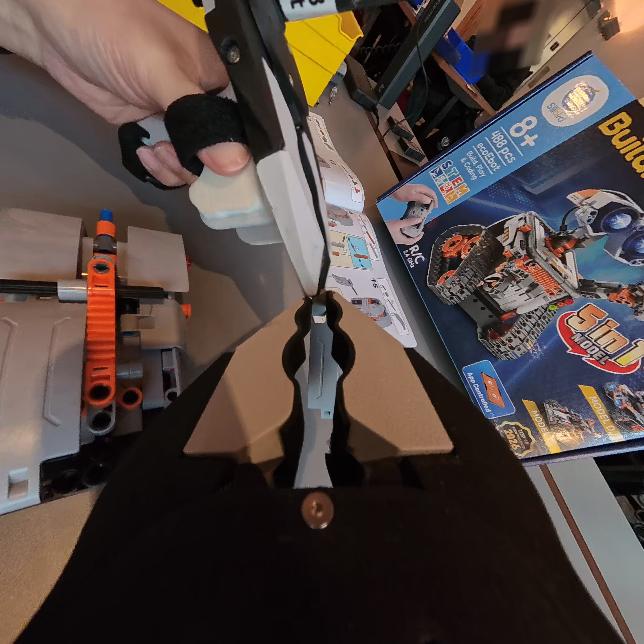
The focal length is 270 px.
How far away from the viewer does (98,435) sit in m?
0.097

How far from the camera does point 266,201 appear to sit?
0.423 ft

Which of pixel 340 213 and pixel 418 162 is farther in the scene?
pixel 418 162

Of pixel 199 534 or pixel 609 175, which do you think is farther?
pixel 609 175

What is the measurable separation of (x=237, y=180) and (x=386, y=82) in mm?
646

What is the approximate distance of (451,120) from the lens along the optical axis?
2.139m

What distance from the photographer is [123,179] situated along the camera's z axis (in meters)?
0.194

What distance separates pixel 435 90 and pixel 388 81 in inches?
77.24

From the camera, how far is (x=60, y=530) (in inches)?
4.44

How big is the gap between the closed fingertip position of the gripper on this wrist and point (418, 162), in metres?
0.565

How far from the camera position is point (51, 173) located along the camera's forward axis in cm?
17.0

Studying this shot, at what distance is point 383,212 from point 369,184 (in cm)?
9.6

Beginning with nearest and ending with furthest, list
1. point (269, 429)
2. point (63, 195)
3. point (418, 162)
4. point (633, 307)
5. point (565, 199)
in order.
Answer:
point (269, 429)
point (63, 195)
point (633, 307)
point (565, 199)
point (418, 162)

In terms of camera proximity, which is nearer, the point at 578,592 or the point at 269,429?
the point at 578,592

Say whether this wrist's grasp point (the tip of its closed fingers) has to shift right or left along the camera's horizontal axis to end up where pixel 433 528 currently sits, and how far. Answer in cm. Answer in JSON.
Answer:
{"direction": "right", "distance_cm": 2.1}

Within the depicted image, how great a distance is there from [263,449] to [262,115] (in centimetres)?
12.4

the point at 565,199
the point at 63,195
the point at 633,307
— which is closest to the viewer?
the point at 63,195

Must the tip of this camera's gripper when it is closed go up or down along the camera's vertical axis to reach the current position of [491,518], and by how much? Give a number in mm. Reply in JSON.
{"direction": "down", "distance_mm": 51}

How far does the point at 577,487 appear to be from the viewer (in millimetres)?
355

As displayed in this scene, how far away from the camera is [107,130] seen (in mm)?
204

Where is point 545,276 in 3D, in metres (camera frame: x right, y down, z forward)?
(0.205, -0.042, 0.247)

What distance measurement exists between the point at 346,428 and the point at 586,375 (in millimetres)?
269

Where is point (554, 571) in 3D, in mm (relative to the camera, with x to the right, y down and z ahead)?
(39, 42, 46)

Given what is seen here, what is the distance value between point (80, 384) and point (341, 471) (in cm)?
15.8

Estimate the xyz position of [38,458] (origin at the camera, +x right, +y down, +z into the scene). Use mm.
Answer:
(-78, 38, 75)

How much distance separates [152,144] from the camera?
0.520 feet

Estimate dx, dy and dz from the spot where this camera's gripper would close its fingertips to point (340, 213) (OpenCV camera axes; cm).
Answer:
(2.4, -11.3, 16.0)
